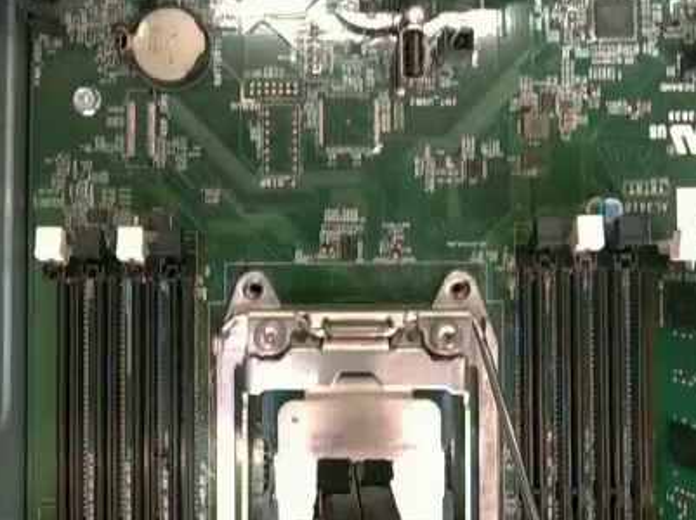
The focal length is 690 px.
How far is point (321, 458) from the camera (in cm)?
16.9
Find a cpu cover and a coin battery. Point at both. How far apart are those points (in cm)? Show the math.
Cpu cover: pixel (354, 337), depth: about 18.1 cm
Coin battery: pixel (167, 45), depth: about 18.4 cm
Offset in the image plane: about 9.2 cm
Depth offset = 18.4 - 18.1 = 0.3 cm
Total distance = sqrt(offset in the image plane^2 + depth offset^2) = sqrt(9.2^2 + 0.3^2) = 9.2 cm
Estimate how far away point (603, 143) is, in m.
0.188
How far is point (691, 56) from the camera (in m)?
0.188
